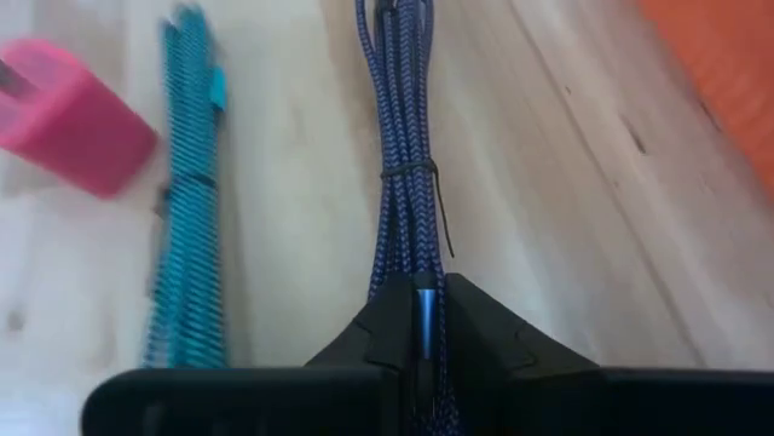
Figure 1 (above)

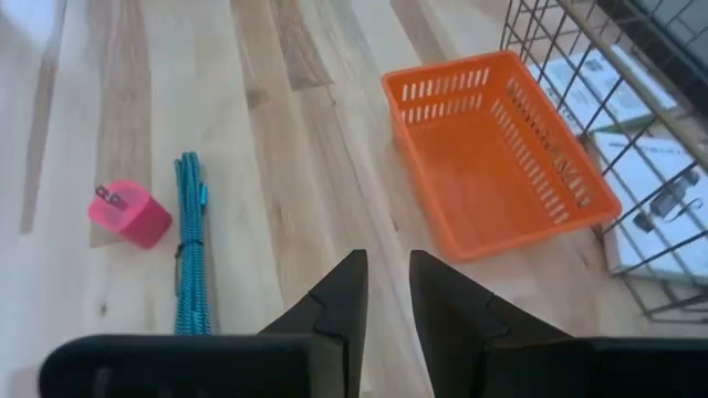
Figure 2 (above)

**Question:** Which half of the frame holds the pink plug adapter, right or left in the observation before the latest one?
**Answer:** left

